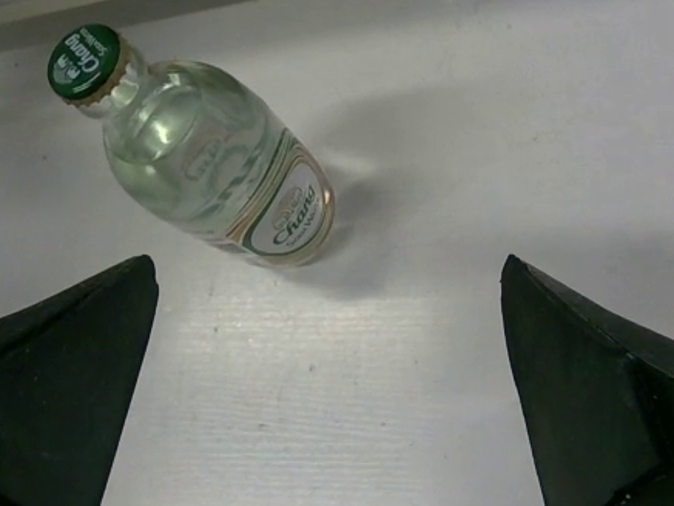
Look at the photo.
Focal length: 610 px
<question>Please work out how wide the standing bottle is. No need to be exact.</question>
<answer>around 6 centimeters</answer>
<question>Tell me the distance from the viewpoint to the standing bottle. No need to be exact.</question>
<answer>around 22 centimeters</answer>
